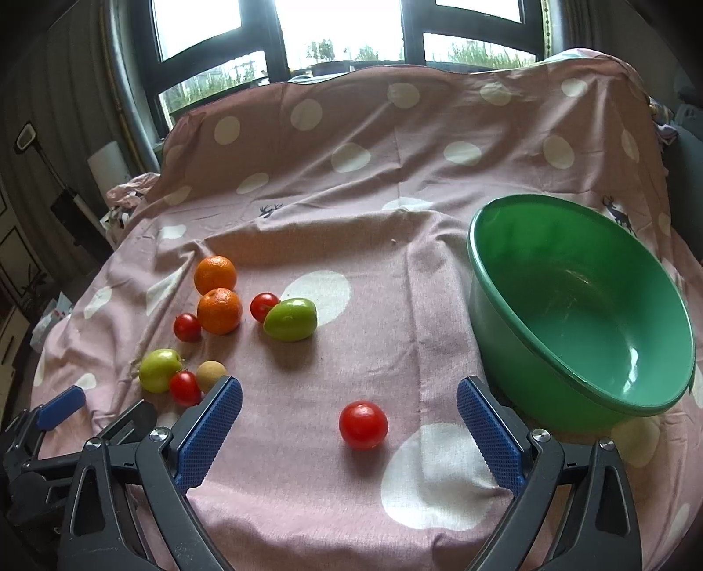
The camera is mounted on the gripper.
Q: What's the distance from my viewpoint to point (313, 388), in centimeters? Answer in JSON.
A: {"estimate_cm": 18.8}
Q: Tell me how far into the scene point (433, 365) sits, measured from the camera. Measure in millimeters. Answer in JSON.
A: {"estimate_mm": 166}
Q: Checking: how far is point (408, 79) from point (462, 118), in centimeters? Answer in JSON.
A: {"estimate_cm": 14.2}
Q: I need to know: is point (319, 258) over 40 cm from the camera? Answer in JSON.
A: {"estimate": false}
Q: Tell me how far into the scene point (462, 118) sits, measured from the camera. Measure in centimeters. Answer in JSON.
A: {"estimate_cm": 40.5}
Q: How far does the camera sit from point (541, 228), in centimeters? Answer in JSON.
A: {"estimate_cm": 20.6}
